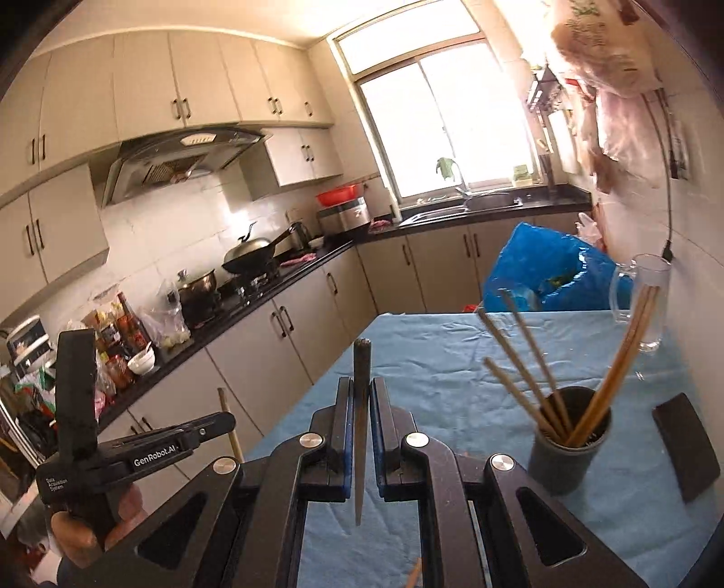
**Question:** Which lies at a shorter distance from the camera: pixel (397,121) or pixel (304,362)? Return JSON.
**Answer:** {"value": "pixel (304,362)"}

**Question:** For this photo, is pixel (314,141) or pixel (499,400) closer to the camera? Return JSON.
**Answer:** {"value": "pixel (499,400)"}

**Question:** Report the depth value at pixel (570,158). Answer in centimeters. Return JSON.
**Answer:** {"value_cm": 97}

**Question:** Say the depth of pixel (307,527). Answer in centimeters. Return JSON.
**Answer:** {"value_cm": 26}

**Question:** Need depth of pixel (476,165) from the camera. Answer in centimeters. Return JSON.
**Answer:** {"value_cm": 165}

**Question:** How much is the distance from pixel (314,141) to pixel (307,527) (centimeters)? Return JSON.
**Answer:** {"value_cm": 221}

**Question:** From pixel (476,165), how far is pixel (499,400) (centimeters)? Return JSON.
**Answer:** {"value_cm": 188}

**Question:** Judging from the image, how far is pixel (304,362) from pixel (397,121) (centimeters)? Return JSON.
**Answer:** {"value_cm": 186}

